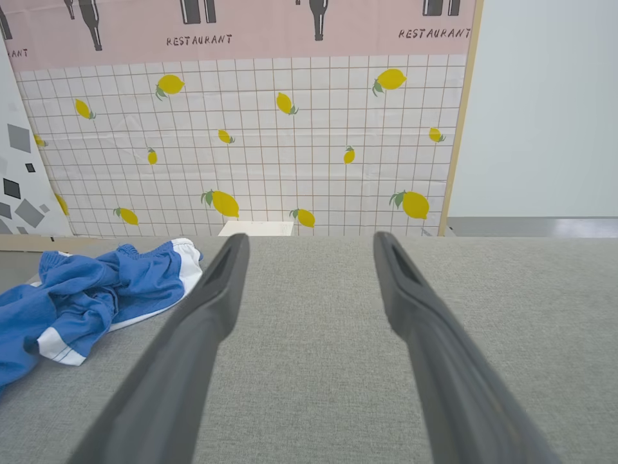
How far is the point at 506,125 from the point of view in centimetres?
97.8

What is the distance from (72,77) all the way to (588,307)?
118.1 cm

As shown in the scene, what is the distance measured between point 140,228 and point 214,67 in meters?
0.587

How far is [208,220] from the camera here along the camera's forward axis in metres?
1.013

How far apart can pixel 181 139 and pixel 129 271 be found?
68.7 cm

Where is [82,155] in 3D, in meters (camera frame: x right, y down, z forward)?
(-0.703, -0.238, 0.923)

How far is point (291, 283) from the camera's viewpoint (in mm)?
360

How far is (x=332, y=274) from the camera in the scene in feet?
1.228

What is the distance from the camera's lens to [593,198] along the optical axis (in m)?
1.082

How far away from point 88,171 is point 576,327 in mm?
1188

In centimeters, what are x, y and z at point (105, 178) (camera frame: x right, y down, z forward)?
(-64.8, -17.3, 95.8)

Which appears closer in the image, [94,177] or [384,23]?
[384,23]

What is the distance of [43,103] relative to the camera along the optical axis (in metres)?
0.851

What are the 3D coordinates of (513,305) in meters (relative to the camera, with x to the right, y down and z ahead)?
(0.206, 0.074, 0.321)

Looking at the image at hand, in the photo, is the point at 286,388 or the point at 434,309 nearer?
the point at 434,309

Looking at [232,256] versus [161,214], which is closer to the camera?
[232,256]

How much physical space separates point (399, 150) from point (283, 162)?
1.084 feet

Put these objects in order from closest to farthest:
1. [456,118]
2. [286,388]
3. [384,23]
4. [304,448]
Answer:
[304,448], [286,388], [384,23], [456,118]

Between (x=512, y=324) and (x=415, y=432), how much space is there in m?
0.151

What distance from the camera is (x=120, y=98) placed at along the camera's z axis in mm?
837

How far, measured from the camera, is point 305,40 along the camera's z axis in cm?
76.0

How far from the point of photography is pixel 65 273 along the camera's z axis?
0.289 meters

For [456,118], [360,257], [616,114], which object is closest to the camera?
[360,257]
